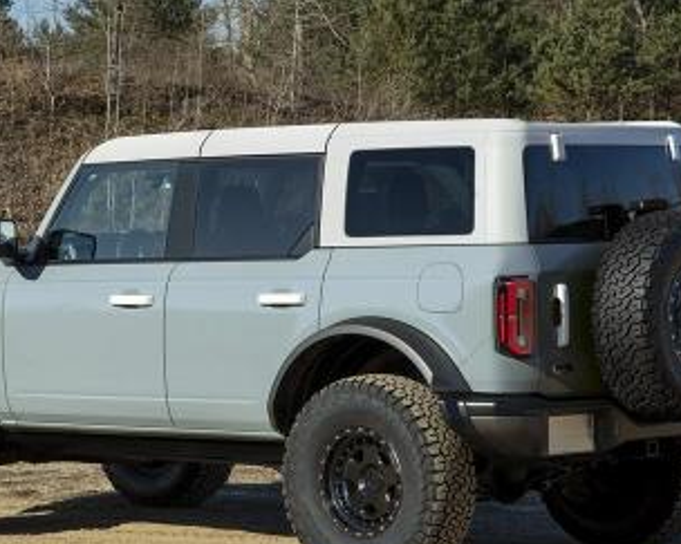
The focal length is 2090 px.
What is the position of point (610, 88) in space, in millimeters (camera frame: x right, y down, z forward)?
(5535, -3770, 42904)

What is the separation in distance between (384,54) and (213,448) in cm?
3087

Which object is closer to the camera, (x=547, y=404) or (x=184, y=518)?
(x=547, y=404)

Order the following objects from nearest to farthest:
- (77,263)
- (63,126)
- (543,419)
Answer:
(543,419), (77,263), (63,126)

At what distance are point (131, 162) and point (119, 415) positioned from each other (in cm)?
131

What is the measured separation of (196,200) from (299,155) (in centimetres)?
67

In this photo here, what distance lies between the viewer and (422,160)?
31.9ft

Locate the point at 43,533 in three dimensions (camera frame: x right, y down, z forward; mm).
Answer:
(-1642, 1450, 11537)

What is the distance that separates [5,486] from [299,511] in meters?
4.28

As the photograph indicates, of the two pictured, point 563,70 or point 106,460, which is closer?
point 106,460

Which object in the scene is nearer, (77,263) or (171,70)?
(77,263)

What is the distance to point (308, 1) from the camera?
137 ft

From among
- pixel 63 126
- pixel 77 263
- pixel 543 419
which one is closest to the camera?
pixel 543 419

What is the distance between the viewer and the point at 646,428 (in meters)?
9.61

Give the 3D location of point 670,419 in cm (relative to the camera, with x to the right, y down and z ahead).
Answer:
(151, 67, 960)

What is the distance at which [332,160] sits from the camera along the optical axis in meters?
9.97

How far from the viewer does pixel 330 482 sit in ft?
31.8

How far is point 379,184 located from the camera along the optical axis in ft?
32.2

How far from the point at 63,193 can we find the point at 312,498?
237cm

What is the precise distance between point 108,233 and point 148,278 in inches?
19.2

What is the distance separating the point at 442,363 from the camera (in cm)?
935

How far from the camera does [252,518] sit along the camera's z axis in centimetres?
1222

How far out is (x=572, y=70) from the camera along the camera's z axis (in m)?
42.5
